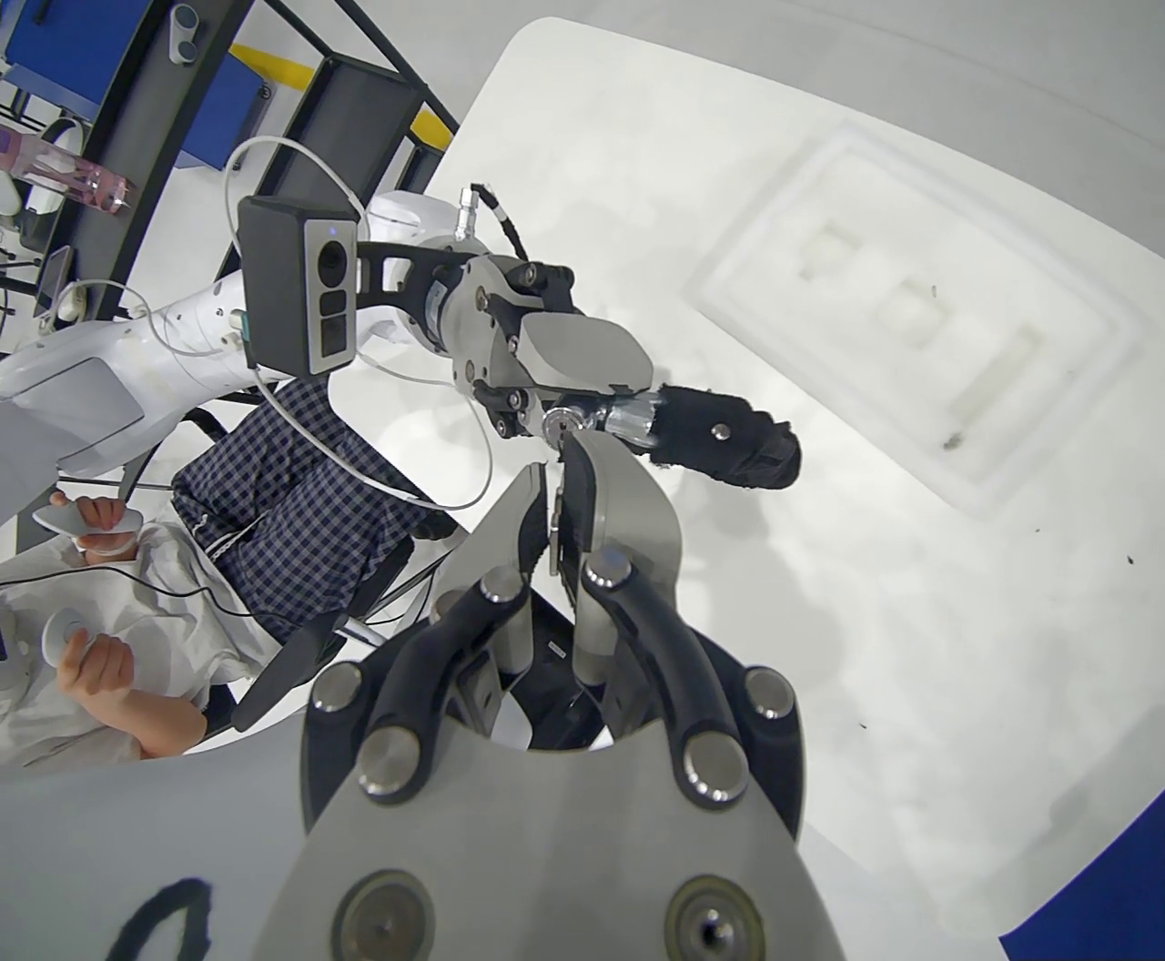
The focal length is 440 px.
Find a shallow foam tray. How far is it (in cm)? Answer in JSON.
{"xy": [940, 328], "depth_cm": 35.7}
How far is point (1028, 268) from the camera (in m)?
0.332
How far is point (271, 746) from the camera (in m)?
0.318
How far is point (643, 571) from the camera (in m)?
0.094
